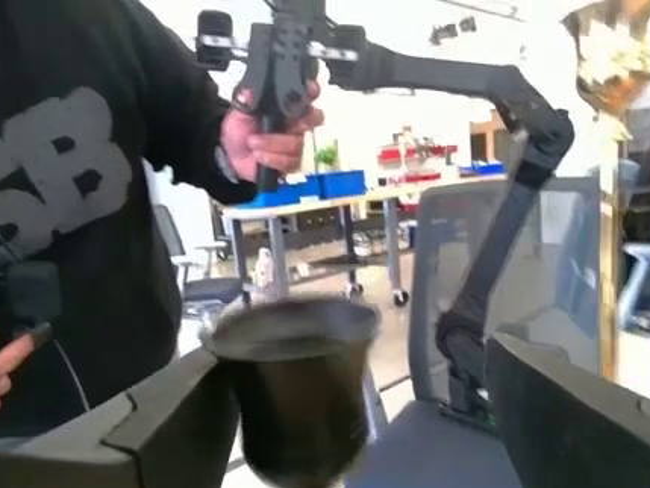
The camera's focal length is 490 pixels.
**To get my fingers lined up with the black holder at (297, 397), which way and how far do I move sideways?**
0.6 inches left to line up with the black holder at (297, 397).

